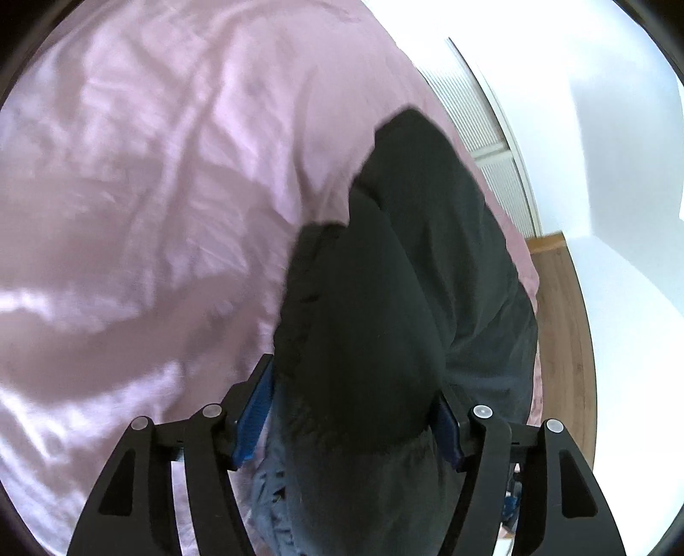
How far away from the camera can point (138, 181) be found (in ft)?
0.351

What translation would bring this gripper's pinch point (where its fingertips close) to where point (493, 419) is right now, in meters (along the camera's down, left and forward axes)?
(0.009, -0.050, -0.059)

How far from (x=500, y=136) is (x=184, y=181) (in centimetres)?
146.4

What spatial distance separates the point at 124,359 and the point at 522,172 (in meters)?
1.666

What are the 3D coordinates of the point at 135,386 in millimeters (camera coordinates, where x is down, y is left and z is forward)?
(51, 112, 100)

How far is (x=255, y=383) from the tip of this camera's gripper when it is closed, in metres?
0.050

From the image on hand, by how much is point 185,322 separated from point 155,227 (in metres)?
0.058

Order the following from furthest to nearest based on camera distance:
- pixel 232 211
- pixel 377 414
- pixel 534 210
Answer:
1. pixel 534 210
2. pixel 232 211
3. pixel 377 414

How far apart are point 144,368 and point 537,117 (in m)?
1.547

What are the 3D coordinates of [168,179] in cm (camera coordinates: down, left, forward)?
(-6.7, 10.7, 12.2)

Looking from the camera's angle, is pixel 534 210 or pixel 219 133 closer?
pixel 219 133

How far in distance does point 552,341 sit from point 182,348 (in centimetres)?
158.3

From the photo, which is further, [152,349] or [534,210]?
[534,210]

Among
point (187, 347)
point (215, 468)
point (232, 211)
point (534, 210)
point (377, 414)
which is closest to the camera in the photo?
point (215, 468)

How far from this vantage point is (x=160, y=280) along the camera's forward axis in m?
0.121

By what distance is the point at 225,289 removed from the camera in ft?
0.493

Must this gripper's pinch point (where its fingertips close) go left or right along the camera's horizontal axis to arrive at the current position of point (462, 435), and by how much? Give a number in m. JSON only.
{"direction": "right", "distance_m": 0.038}

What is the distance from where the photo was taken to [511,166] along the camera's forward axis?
113.1 centimetres

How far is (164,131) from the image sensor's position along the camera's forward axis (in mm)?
114

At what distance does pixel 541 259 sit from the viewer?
1.362 metres

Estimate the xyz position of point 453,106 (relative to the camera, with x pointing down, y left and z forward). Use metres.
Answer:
(-0.908, -0.528, 0.983)

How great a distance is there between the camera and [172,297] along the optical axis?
125mm

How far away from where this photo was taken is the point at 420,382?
0.105 meters

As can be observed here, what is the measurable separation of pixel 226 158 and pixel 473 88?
4.295 ft

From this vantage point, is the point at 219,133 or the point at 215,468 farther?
the point at 219,133

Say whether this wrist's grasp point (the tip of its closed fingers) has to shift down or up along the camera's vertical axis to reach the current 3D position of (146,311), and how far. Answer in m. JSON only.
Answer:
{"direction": "up", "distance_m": 0.024}

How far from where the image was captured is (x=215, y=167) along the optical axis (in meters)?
0.147
